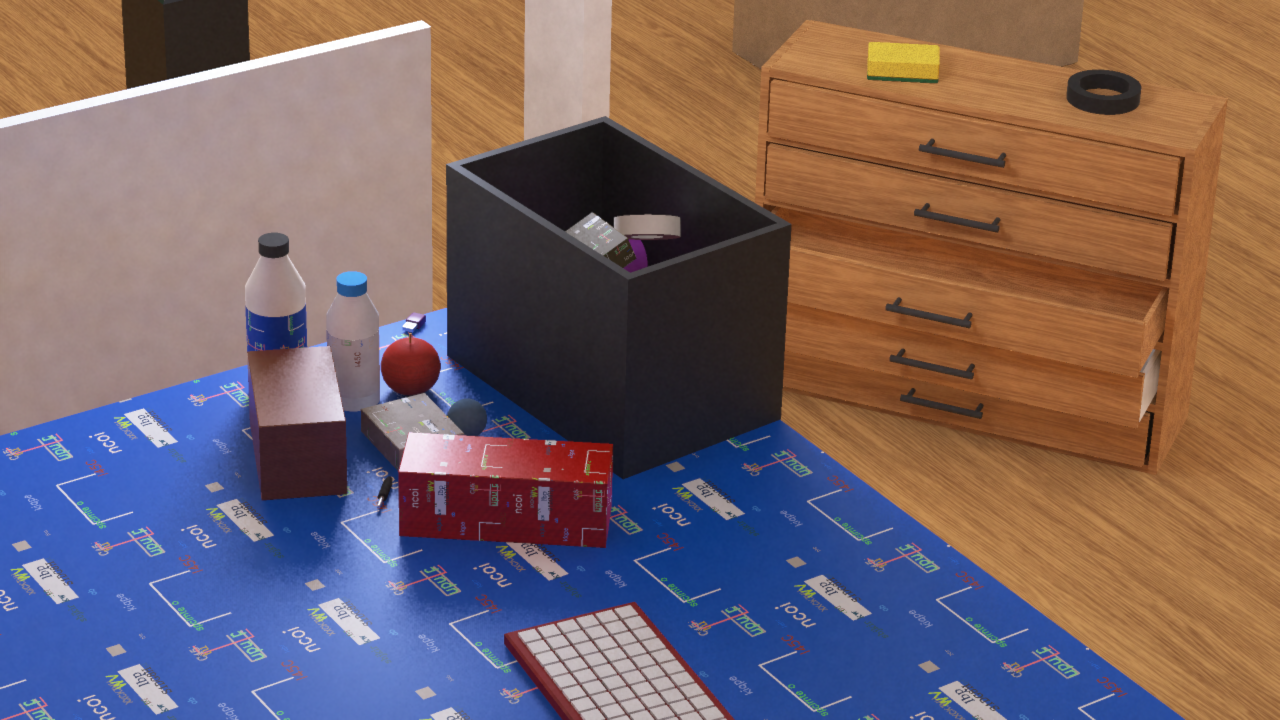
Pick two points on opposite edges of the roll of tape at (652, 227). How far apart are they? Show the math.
True size ≈ 6.5 cm
Edges: (614, 227), (679, 227)
Size in the image = 679 − 614 = 65 px
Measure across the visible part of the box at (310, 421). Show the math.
True size ≈ 8.9 cm
Edges: (250, 426), (345, 419)
Size in the image = √((345 − 250)² + (426 − 419)²) = 95 px
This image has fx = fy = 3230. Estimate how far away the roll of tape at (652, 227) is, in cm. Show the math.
Distance from the camera = focal length × true size / size in the image = 3230 × 6.5 / 65 = 323.0 cm
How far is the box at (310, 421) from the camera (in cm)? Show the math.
Distance from the camera = focal length × true size / size in the image = 3230 × 8.9 / 95 = 302.6 cm
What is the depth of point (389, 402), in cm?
320.4
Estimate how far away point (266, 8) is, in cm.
640.6
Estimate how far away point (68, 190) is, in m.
3.50
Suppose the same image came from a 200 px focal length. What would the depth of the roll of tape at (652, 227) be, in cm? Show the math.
Distance from the camera = focal length × true size / size in the image = 200 × 6.5 / 65 = 20.0 cm
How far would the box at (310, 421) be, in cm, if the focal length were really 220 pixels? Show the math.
Distance from the camera = focal length × true size / size in the image = 220 × 8.9 / 95 = 20.6 cm
